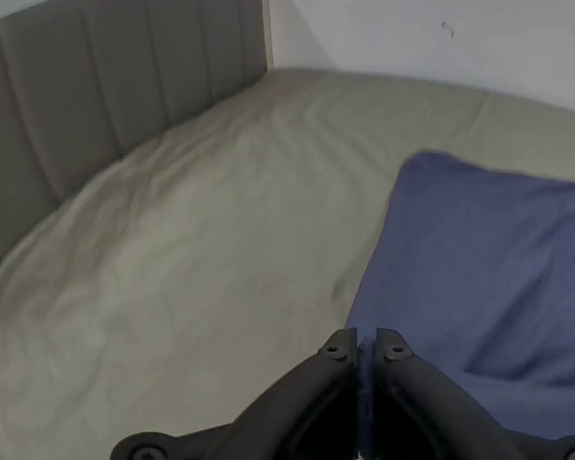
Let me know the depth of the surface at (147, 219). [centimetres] 42.2
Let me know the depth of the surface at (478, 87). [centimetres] 74.1
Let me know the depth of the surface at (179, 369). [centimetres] 25.8
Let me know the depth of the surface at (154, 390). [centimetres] 24.3
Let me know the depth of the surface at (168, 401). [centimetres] 23.6
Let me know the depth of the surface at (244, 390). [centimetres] 23.9
